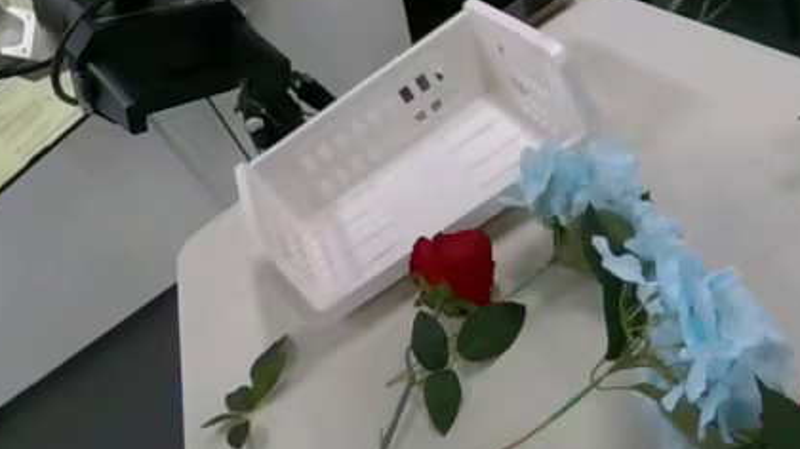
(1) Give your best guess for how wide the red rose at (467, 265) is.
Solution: roughly 5.5 centimeters
